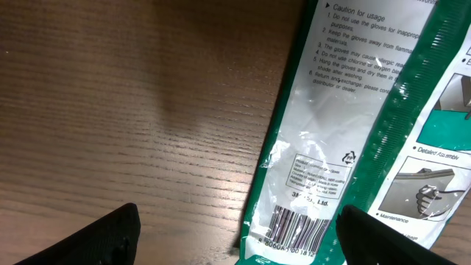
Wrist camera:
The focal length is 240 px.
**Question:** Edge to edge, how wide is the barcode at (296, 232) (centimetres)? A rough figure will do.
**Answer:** Best guess: 4cm.

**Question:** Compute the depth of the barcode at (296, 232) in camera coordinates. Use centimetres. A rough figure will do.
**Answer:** 16cm from the camera.

